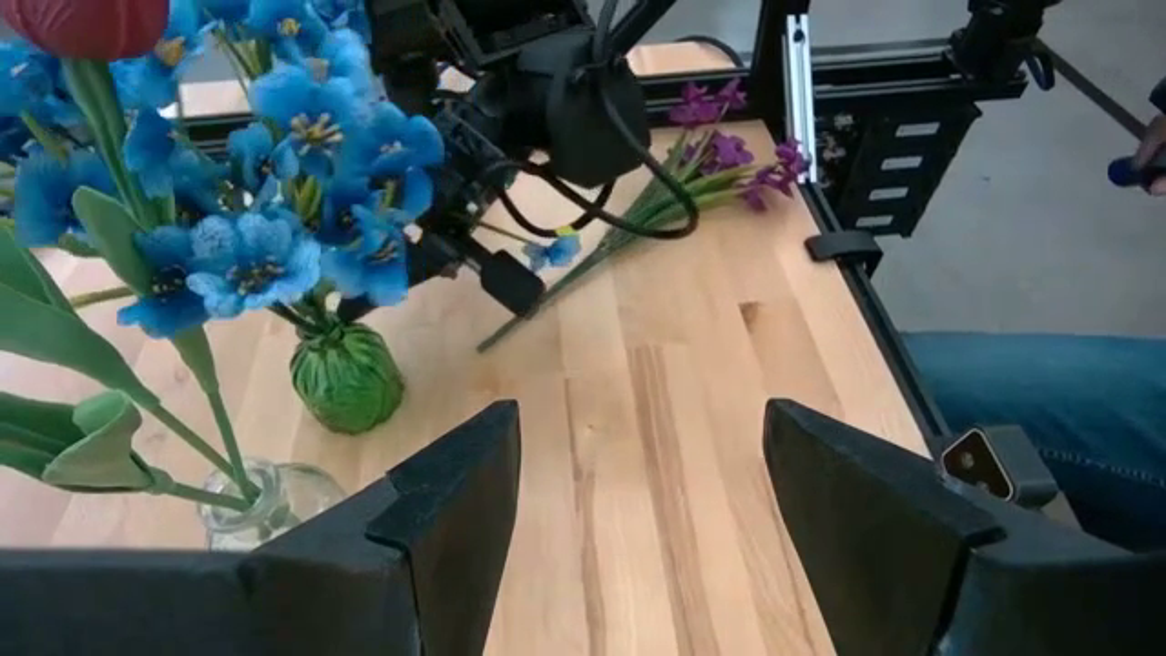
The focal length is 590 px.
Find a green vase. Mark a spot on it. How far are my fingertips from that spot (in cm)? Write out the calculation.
Where the fingertips would meet: at (642, 437), depth ≈ 11.0 cm
Green vase: at (347, 374), depth ≈ 37.3 cm
Forward = object depth − fingertip depth = 37.3 − 11.0 = 26.3 cm
Right of the fingertips ≈ -16.3 cm
Down from the fingertips ≈ 0.7 cm
Distance = √(forward² + right² + down²) = √(26.3² + (-16.3)² + 0.7²) = 30.9 cm
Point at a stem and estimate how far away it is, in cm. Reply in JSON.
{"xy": [179, 491], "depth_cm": 19.7}
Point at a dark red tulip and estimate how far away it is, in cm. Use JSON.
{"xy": [106, 30], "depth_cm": 13.5}
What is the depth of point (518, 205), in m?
0.547
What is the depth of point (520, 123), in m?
0.326
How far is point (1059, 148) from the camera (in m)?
1.879
